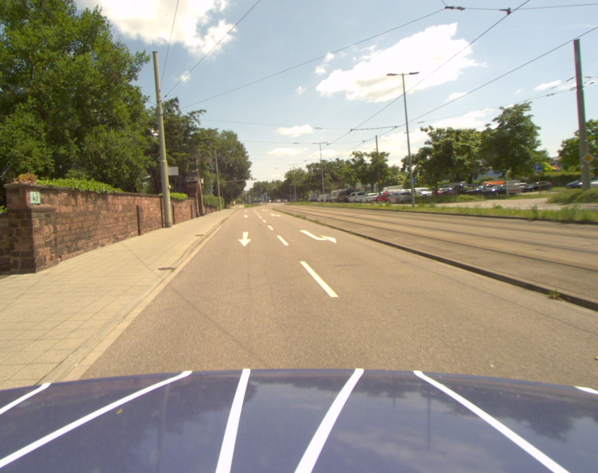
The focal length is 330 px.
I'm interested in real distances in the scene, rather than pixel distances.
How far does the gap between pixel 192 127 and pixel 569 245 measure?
29.8 metres

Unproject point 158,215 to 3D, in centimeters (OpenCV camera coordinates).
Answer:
(-803, -115, 1802)

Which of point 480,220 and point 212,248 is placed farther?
point 480,220

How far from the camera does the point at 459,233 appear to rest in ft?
41.6

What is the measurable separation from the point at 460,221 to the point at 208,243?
1151 cm

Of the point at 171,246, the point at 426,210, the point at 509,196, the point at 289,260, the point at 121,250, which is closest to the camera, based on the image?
the point at 289,260

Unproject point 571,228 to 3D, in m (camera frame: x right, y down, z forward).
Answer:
(8.57, -0.33, 12.29)

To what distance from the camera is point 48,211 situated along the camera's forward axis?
25.0ft

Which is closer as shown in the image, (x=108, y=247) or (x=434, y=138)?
(x=108, y=247)

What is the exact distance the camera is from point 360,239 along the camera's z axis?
13163 mm

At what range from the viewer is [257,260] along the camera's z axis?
8.92 meters

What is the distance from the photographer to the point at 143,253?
9988mm

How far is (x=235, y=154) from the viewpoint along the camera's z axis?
69658 millimetres

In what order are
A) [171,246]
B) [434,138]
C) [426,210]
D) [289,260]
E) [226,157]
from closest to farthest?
[289,260]
[171,246]
[426,210]
[434,138]
[226,157]

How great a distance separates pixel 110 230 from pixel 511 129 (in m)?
42.1

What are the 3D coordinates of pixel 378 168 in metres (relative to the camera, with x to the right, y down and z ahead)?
(12.80, -11.37, 57.42)

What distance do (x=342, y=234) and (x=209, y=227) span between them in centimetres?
805

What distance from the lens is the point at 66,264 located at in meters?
8.54

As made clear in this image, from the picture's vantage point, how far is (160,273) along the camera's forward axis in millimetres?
7559

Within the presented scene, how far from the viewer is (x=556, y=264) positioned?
24.7 feet

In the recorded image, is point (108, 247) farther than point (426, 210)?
No

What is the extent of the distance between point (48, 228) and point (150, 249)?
356 centimetres

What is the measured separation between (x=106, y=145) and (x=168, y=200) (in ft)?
28.7
